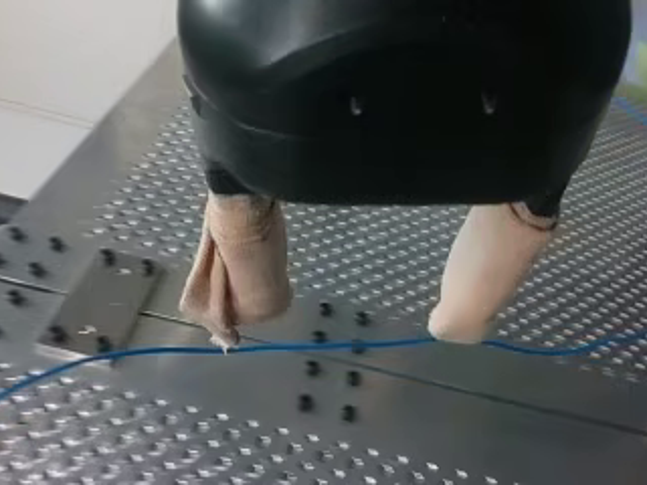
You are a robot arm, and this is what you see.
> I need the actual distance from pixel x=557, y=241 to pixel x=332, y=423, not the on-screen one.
33.9 cm
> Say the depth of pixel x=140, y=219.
51.7 cm
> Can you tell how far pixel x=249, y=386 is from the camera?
41.3 cm
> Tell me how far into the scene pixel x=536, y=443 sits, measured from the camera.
42.4 cm
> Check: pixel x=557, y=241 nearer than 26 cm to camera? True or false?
false
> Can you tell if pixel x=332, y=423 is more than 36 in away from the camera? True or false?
false
